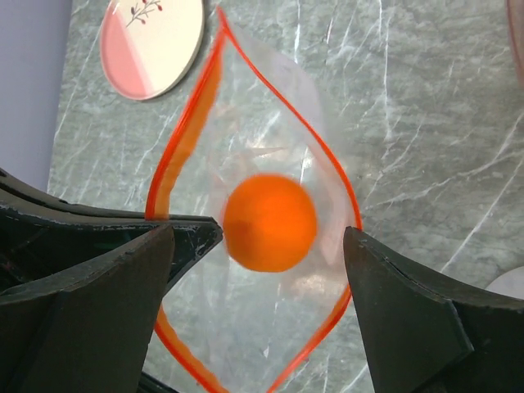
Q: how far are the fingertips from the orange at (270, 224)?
I estimate 0.073 m.
